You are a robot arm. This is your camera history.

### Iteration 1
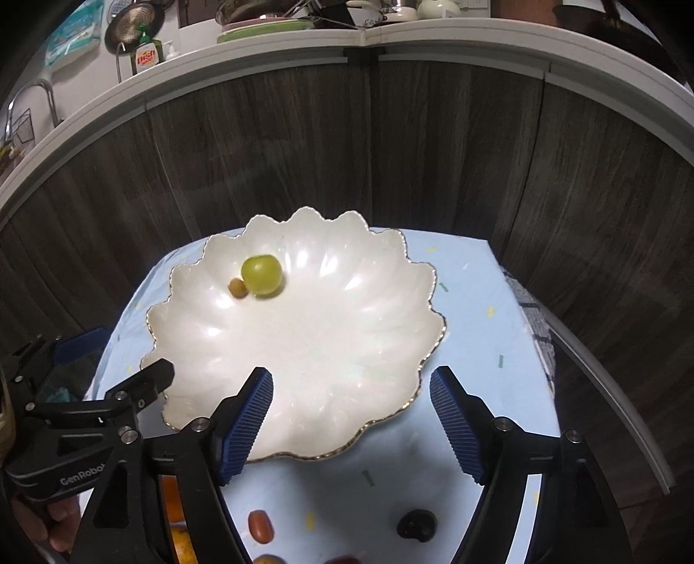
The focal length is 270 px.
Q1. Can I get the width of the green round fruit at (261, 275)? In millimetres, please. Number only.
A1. 45


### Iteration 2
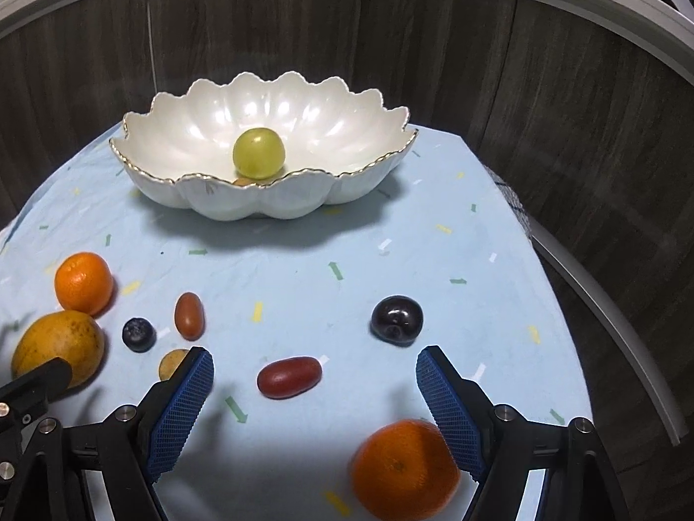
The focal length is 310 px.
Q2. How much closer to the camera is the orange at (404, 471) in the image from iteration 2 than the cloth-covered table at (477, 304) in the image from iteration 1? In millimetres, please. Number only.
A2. 192

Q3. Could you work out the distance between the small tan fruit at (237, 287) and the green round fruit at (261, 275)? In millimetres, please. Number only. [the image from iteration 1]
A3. 42

